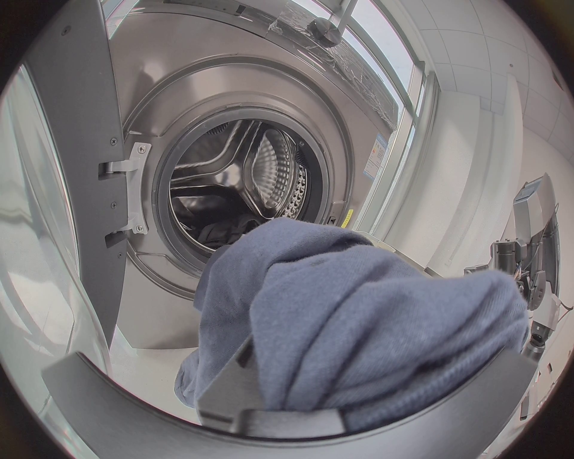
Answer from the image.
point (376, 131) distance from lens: 29 cm
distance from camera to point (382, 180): 169 cm
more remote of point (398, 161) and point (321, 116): point (398, 161)
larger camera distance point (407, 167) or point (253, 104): point (407, 167)
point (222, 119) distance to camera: 17 cm
